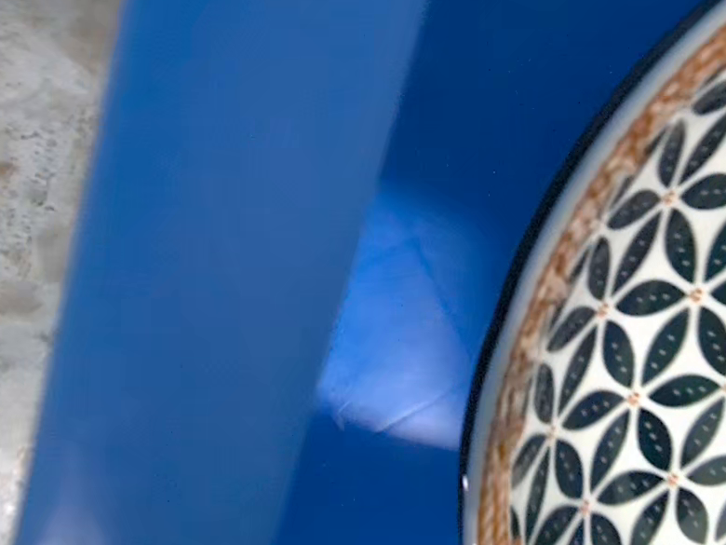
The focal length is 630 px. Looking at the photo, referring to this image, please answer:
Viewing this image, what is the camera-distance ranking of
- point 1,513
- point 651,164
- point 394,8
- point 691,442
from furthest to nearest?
point 1,513 > point 691,442 > point 651,164 > point 394,8

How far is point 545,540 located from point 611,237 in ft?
0.199

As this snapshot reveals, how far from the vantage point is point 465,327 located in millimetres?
151

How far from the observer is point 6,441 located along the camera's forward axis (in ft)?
0.536

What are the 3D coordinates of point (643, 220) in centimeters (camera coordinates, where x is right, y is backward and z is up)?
(5.6, -11.6, 1.0)

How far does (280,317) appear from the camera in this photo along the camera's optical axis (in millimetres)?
53

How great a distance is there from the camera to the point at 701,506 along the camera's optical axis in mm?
145

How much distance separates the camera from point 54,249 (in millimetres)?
152

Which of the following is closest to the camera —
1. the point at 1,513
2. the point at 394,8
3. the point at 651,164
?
the point at 394,8

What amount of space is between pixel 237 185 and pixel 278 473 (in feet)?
0.075

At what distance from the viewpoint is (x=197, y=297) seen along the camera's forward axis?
53 millimetres

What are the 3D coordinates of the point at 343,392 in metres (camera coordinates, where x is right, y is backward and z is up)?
(-0.003, -0.155, -0.026)

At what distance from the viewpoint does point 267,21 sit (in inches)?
1.87

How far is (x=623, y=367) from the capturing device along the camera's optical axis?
0.130 metres

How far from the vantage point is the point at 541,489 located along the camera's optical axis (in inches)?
4.92

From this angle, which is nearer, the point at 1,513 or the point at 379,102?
the point at 379,102

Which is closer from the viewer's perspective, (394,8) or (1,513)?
(394,8)

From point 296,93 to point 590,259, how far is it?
8.2cm

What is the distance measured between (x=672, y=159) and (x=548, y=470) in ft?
0.209

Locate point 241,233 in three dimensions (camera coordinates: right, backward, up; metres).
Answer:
(-0.008, -0.051, 0.003)

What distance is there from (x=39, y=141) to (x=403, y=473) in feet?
0.341

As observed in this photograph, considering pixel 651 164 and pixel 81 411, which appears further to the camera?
pixel 651 164
